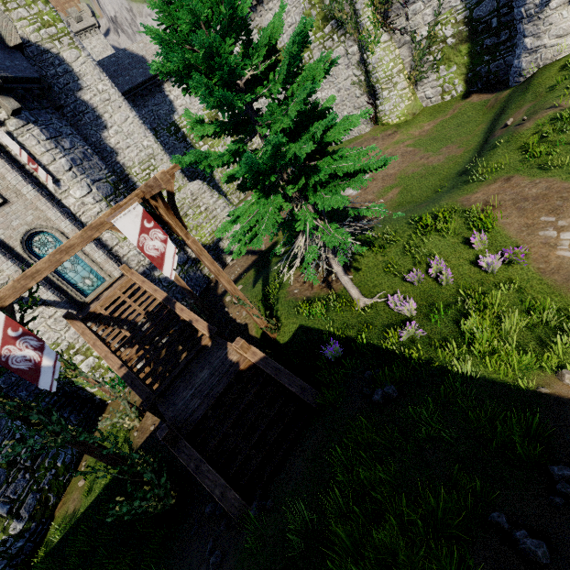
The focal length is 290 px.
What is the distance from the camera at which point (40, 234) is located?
14193 millimetres

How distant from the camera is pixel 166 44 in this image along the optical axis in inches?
258

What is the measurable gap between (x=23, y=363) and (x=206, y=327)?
557 cm

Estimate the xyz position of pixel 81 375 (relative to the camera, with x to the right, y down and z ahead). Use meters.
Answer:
(-8.64, 3.83, 12.38)

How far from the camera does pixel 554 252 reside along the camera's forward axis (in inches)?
323

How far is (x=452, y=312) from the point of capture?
327 inches

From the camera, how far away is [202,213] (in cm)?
2151

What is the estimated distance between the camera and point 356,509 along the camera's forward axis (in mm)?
4558

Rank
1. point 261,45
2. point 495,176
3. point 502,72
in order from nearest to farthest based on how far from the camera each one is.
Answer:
point 261,45 → point 495,176 → point 502,72

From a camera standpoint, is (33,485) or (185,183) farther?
(185,183)

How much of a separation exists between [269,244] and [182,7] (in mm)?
13869

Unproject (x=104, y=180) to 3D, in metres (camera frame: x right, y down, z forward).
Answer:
(-10.06, -5.77, 16.27)

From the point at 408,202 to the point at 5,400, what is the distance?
16.7 meters

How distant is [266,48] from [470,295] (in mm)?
8515

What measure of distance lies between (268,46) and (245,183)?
3816 millimetres

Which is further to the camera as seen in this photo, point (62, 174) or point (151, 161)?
point (151, 161)

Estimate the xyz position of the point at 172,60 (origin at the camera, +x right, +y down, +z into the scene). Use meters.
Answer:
(-2.17, -4.32, 5.67)

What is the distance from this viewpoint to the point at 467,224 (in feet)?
33.8

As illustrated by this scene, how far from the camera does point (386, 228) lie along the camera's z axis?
12955 millimetres

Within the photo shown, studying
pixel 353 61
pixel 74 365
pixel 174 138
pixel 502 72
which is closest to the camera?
pixel 74 365

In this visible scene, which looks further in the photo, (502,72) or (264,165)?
(502,72)

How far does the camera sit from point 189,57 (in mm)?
5896

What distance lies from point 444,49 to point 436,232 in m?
17.0
